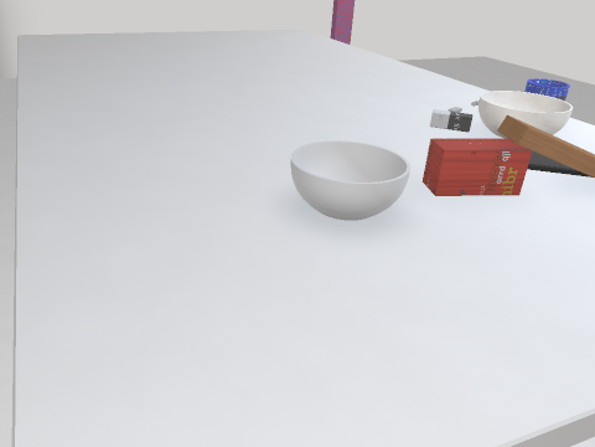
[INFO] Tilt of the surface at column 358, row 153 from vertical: 6 deg
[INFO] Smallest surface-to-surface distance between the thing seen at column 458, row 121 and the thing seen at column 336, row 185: 29.2 centimetres
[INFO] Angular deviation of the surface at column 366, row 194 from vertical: 6 deg
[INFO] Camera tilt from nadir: 62 deg
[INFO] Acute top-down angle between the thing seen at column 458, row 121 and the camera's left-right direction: 19 deg
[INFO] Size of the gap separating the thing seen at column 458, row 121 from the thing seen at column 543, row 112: 0.9 centimetres
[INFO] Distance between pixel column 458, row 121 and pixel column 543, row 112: 14.7 centimetres
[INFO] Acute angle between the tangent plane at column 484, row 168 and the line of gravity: 0 deg
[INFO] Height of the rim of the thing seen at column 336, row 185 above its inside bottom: 4.9 centimetres
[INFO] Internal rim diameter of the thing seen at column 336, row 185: 11.6 centimetres
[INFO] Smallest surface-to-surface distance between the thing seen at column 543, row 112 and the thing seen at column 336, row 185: 29.3 centimetres
